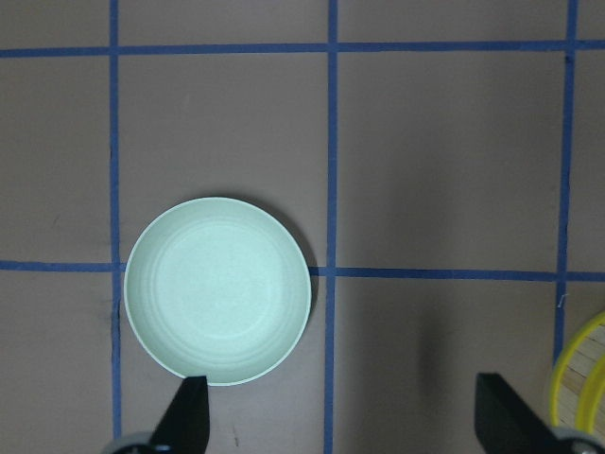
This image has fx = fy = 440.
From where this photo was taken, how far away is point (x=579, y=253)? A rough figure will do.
Approximately 46 centimetres
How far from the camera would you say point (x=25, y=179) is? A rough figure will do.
Approximately 50 centimetres
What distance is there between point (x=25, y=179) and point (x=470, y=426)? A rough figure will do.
Approximately 57 centimetres
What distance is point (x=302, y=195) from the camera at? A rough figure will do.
Approximately 48 centimetres
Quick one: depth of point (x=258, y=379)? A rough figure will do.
Approximately 49 centimetres
